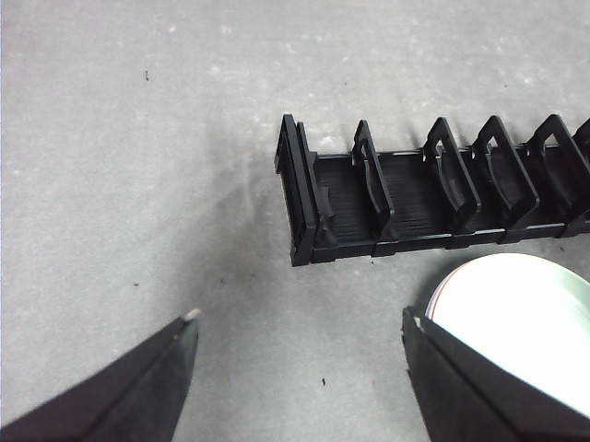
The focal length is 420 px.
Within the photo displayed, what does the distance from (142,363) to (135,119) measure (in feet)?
1.34

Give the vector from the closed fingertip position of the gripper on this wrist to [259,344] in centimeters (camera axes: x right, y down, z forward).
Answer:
(-3.7, 7.6, 23.4)

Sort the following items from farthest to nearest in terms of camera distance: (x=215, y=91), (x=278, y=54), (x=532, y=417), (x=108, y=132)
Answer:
(x=278, y=54) → (x=215, y=91) → (x=108, y=132) → (x=532, y=417)

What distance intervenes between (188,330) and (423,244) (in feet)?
1.12

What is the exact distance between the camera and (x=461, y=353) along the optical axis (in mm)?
93

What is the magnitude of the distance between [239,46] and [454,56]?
0.29 m

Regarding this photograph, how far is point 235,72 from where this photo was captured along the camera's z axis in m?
0.50

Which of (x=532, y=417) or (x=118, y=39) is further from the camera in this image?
(x=118, y=39)

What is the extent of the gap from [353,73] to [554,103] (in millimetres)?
277

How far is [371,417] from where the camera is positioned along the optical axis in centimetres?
34.4

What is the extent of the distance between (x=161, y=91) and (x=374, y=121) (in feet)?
0.81

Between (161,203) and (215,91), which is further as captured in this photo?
(215,91)

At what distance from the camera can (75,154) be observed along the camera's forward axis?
41.6 centimetres

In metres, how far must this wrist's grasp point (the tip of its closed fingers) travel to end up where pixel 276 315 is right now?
0.26

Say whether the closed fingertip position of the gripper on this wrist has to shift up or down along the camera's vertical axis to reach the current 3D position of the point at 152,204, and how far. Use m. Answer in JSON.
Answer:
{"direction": "up", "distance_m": 0.046}

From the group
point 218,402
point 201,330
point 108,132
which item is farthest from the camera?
point 108,132

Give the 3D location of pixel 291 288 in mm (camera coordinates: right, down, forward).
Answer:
(-9, 62, 386)

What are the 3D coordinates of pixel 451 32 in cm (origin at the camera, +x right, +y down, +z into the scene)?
(21.5, -27.2, 60.5)

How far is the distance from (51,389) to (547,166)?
20.92 inches

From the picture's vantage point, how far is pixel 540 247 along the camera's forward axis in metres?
0.45

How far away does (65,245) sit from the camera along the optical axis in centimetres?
37.2

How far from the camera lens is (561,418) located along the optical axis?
0.229ft

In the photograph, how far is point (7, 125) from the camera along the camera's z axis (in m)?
0.42

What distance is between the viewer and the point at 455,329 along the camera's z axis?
1.271 ft

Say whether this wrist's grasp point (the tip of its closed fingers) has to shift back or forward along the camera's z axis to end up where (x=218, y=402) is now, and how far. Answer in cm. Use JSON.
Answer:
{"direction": "forward", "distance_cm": 20.8}

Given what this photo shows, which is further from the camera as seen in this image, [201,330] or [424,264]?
[424,264]

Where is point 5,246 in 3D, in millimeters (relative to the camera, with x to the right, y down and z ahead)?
(-256, 21, 363)
